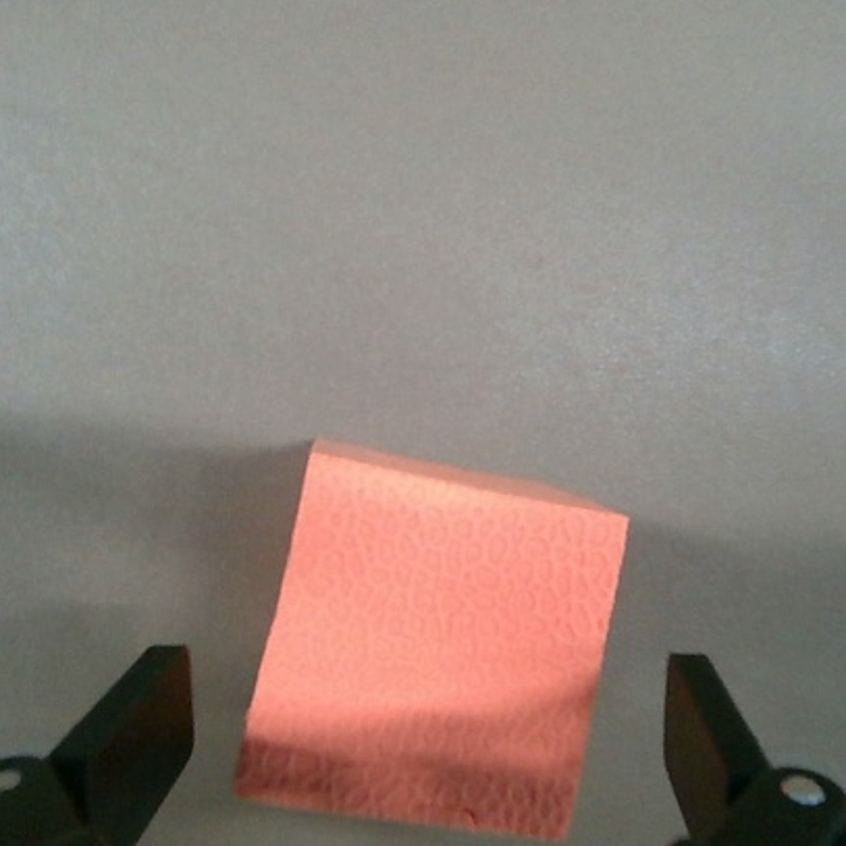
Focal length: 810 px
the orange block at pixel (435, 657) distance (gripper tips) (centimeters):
3.7
